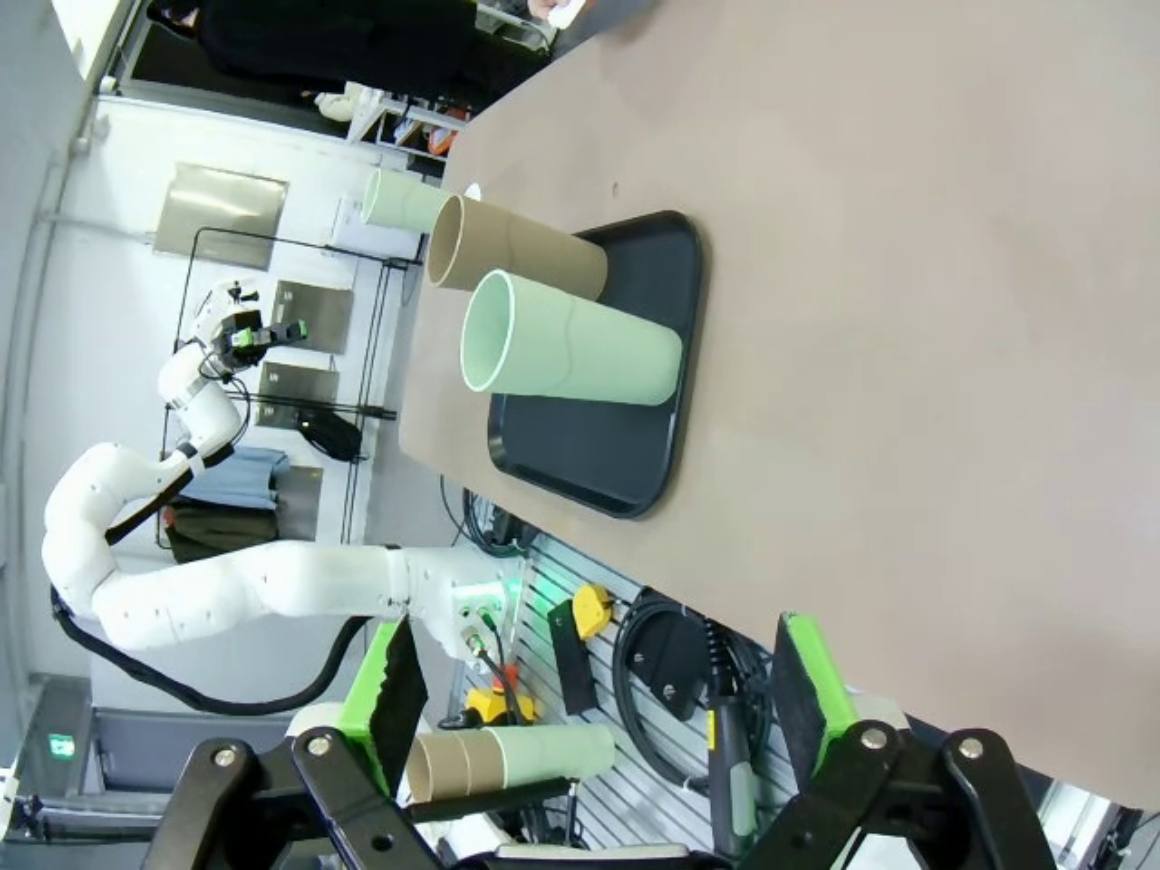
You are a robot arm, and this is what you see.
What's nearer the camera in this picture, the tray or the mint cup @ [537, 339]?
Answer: I'd say the mint cup.
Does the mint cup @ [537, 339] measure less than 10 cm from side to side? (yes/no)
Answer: Yes.
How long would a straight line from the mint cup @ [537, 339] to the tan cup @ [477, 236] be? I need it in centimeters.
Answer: About 16.0 cm apart.
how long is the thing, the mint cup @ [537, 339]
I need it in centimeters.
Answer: About 17.2 cm, I think.
